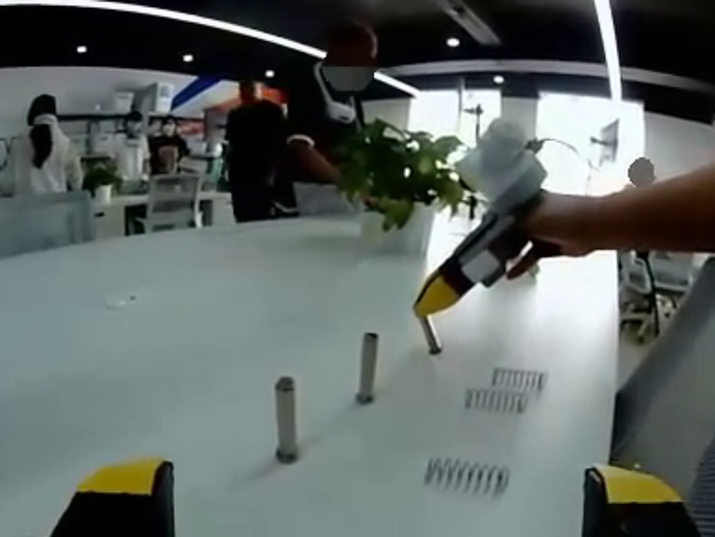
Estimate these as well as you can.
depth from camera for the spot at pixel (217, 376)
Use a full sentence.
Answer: The spot at pixel (217, 376) has a depth from the camera of 0.325 meters.
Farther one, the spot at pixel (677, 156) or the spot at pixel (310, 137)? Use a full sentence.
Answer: Measured from the camera, the farther of the spot at pixel (677, 156) and the spot at pixel (310, 137) is the spot at pixel (677, 156).
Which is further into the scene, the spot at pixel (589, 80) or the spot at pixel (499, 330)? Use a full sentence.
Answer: Of the spot at pixel (589, 80) and the spot at pixel (499, 330), the one sitting further away is the spot at pixel (589, 80).
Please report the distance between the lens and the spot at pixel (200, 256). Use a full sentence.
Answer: In this image, the depth of the spot at pixel (200, 256) is roughly 0.813 meters.
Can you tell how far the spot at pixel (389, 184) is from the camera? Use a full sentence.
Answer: From where the picture was taken, the spot at pixel (389, 184) is about 0.878 meters away.
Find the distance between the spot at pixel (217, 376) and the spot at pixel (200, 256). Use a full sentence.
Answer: Measured in 3D, the distance from the spot at pixel (217, 376) to the spot at pixel (200, 256) is 0.548 meters.
